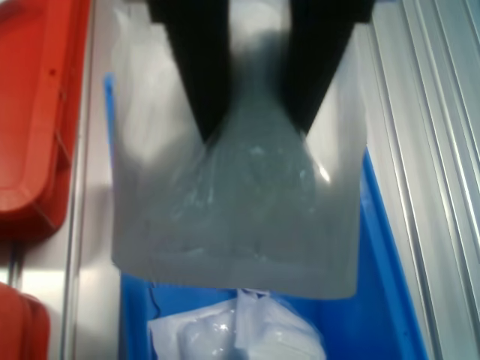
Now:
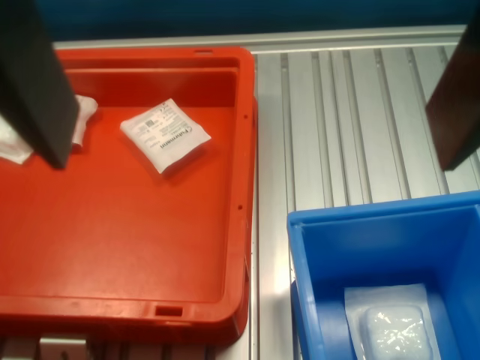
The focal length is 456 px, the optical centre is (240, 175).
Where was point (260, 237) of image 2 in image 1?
[91, 118]
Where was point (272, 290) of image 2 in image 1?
[101, 180]
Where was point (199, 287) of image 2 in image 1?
[8, 174]
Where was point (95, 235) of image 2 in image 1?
out of view
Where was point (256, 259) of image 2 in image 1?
[84, 143]
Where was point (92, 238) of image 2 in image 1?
out of view
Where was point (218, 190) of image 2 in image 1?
[39, 59]
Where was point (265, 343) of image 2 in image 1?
[89, 238]
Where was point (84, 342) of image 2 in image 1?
out of view
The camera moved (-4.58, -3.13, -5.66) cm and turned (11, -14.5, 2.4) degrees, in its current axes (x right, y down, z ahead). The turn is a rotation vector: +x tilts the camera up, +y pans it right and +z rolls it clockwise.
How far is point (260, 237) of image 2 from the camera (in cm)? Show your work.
In image 1: (91, 118)
Lens distortion: small
With the camera's turn undone = (91, 118) rotated by (-11, 14.5, -2.4) degrees = (212, 211)
Disparity in x = 212 − 260 = -48 px
Pixels from centre = 212 − 240 = -28 px
Depth = (focal length × move right − pixels from centre × move ahead) ÷ disparity = (456 × (-4.58) − (-28) × (-5.66)) ÷ (-48) = (-2088.48 − 158.48) ÷ (-48) = -2246.96 ÷ (-48) = 46.8 cm
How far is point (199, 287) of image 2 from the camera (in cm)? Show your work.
In image 1: (8, 174)
Lens distortion: small
With the camera's turn undone = (8, 174) rotated by (-11, 14.5, -2.4) degrees = (138, 266)
Disparity in x = 138 − 199 = -61 px
Pixels from centre = 138 − 240 = -102 px
Depth = (focal length × move right − pixels from centre × move ahead) ÷ disparity = (456 × (-4.58) − (-102) × (-5.66)) ÷ (-61) = (-2088.48 − 577.32) ÷ (-61) = -2665.8 ÷ (-61) = 43.7 cm
